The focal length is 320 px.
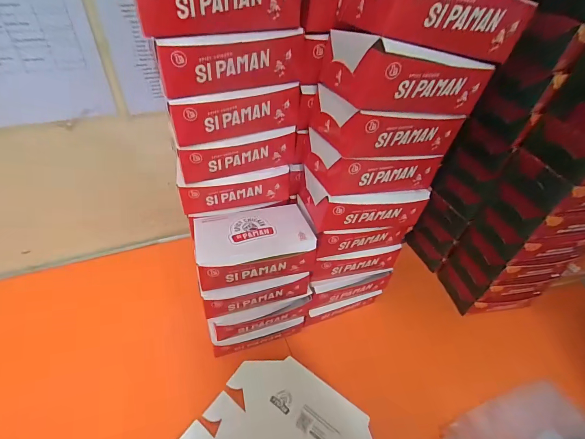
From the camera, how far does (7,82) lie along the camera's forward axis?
0.491 meters

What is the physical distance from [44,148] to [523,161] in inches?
33.75

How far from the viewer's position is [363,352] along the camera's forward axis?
93.1 centimetres

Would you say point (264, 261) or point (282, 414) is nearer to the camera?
point (264, 261)

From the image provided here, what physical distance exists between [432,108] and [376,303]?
66.7 centimetres

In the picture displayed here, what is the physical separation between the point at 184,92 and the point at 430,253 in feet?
2.260

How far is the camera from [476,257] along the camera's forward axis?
2.194ft

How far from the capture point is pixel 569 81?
46.5 cm

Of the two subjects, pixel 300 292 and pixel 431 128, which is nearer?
pixel 431 128

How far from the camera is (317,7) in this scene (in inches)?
15.38

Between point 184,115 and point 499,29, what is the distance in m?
0.367

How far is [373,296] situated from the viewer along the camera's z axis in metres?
0.670

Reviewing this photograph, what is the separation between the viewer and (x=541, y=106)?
0.505 meters

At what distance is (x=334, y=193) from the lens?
0.455 m

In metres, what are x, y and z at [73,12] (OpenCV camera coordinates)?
(-0.336, -0.317, 0.476)

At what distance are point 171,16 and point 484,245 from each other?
0.653 m

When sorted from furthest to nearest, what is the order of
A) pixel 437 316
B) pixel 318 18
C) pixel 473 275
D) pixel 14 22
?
pixel 437 316 > pixel 473 275 > pixel 14 22 > pixel 318 18

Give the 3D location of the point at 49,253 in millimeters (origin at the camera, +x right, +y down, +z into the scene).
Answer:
(-564, 80, 718)

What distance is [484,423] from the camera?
1.814 ft

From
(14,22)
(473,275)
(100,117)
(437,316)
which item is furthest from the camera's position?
(437,316)

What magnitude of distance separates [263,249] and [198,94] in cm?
22.4

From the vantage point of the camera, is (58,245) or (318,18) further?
(58,245)

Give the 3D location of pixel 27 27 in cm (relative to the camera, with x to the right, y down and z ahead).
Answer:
(-39.6, -28.7, 46.2)
